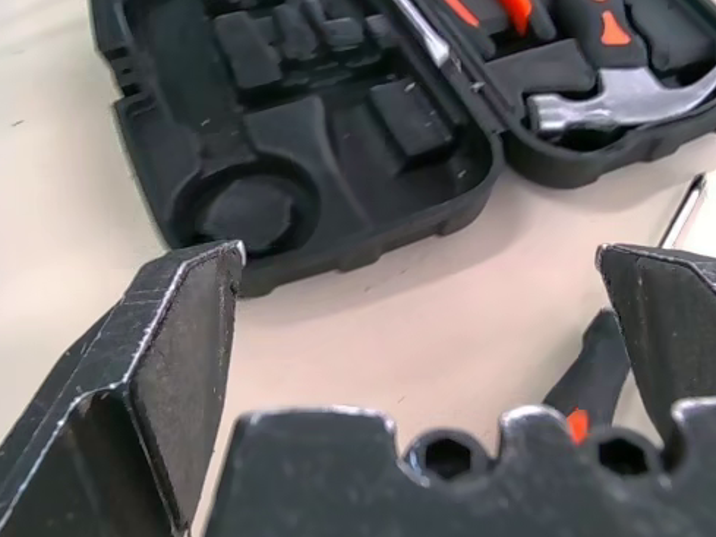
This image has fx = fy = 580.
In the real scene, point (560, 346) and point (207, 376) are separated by 0.17m, point to point.
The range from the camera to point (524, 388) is 0.21m.
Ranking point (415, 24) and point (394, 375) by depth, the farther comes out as point (415, 24).
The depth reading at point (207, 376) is 0.08m.
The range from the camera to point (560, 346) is 0.22m.
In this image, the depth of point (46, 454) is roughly 0.06m.
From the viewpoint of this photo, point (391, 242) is 0.22m away.
